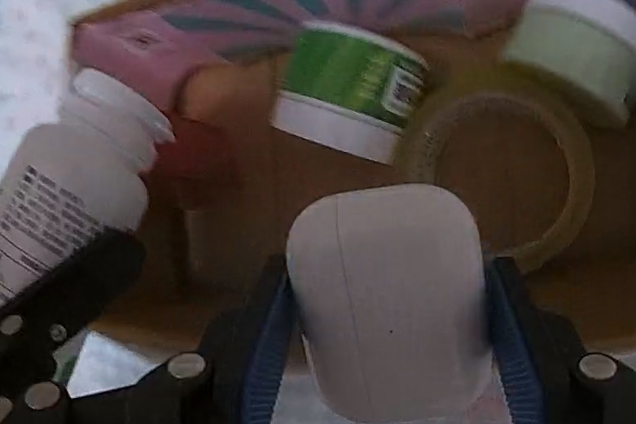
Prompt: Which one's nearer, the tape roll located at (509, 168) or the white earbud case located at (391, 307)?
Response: white earbud case

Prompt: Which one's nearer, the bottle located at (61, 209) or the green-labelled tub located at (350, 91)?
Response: bottle

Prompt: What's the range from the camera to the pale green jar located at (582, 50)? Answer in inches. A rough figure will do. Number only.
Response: 7

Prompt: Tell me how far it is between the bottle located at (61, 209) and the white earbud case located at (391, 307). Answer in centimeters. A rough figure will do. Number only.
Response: 10

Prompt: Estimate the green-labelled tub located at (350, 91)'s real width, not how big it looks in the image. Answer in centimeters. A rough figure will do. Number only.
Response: 6

